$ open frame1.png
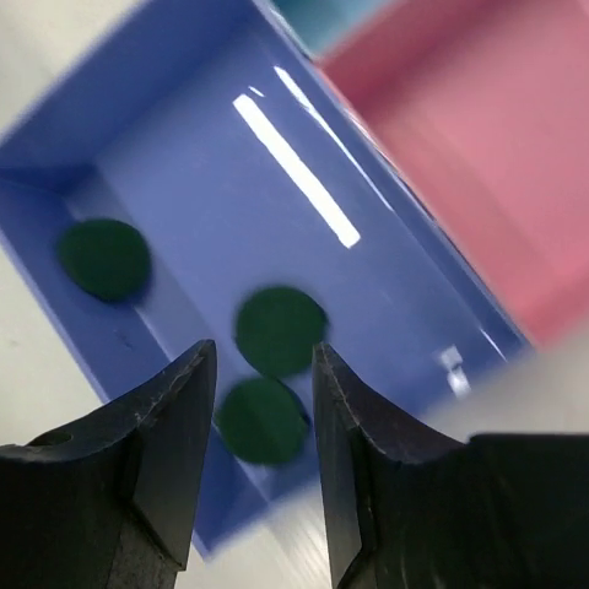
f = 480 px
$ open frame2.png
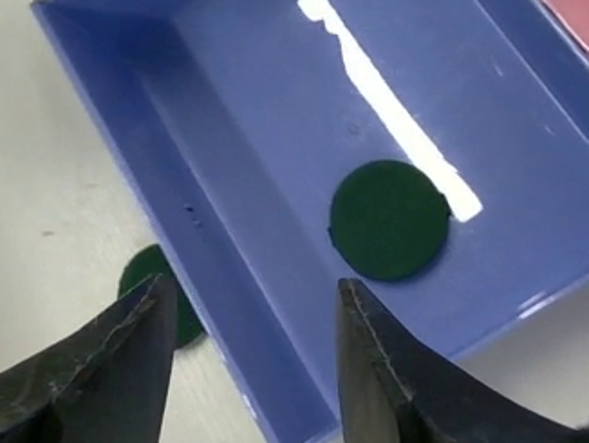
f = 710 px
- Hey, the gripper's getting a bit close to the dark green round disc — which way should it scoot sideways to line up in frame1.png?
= left
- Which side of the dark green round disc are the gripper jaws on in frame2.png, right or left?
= left
